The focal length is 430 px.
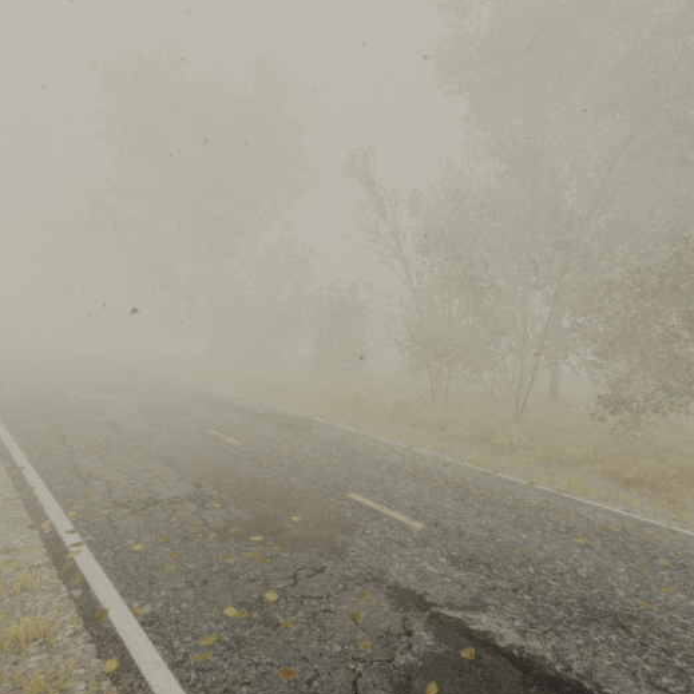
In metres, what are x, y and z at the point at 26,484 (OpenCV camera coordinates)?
(-5.20, 2.26, 7.03)

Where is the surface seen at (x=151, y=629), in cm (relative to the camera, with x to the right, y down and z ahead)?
(-178, 259, 384)

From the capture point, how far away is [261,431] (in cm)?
1083

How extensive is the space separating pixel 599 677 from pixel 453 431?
9053 millimetres

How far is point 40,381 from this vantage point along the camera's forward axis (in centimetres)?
1618

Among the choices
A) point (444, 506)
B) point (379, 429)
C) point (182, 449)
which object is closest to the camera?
point (444, 506)

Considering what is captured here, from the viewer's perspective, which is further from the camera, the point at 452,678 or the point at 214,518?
the point at 214,518

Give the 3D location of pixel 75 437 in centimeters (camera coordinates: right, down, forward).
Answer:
(-592, 203, 948)

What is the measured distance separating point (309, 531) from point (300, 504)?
2.83ft

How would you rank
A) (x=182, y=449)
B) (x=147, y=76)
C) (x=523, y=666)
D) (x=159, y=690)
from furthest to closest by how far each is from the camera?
(x=147, y=76) → (x=182, y=449) → (x=523, y=666) → (x=159, y=690)

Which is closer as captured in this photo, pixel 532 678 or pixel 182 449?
pixel 532 678

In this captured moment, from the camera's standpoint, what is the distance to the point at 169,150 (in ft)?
93.6

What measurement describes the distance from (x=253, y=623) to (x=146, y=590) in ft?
4.25

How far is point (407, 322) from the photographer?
54.0ft

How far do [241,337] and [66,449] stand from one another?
67.4 ft

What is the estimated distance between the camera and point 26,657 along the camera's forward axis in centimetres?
364

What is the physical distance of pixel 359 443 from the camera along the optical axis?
1045cm

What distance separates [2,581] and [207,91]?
2931cm

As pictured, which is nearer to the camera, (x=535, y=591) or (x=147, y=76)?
(x=535, y=591)

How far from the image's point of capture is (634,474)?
896cm

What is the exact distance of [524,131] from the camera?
45.2 ft
